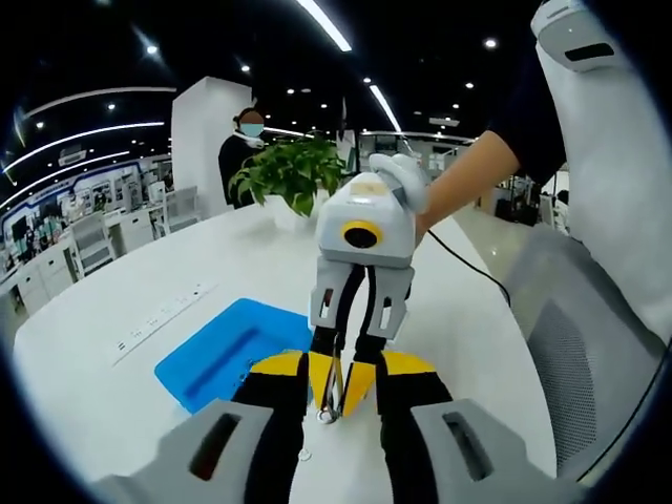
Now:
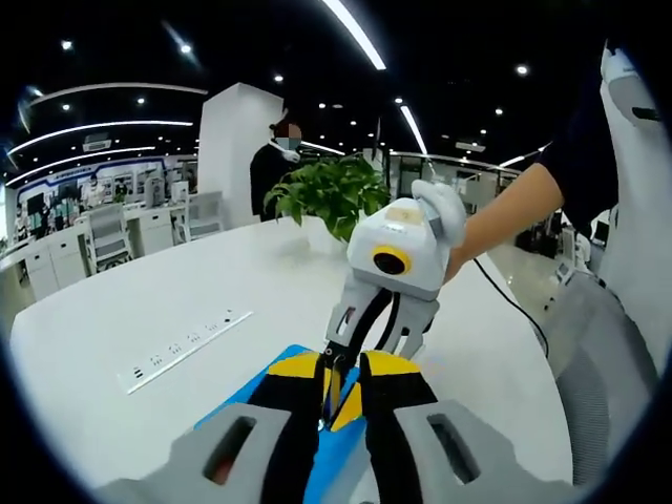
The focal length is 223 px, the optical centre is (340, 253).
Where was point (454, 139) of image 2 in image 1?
[426, 115]
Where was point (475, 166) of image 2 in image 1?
[450, 141]
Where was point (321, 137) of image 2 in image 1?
[293, 122]
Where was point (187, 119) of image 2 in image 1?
[158, 118]
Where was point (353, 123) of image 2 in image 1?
[323, 106]
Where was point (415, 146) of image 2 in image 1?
[388, 124]
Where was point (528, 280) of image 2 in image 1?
[510, 249]
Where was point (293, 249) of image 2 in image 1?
[260, 229]
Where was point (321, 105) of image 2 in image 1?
[290, 91]
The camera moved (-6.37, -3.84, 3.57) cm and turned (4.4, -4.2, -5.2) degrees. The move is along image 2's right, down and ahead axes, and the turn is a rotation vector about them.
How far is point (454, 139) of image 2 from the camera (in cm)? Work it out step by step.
In image 1: (426, 115)
Lens distortion: too large to triangulate
Depth ~ 464.3 cm
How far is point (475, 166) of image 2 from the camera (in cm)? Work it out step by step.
In image 1: (450, 141)
Lens distortion: too large to triangulate
Depth ~ 479.4 cm
